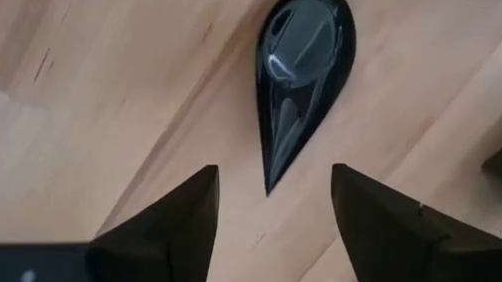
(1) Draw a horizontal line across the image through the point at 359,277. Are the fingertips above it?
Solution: Yes.
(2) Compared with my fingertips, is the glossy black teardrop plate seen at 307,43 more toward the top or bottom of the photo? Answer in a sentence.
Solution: The glossy black teardrop plate seen at 307,43 is nearer the top of the photo than the fingertips.
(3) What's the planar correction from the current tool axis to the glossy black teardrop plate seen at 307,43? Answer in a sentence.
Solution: Slide 0.016 m to the right and 0.041 m up.
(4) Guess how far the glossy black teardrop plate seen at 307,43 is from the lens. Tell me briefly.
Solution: Looks like 0.143 m.
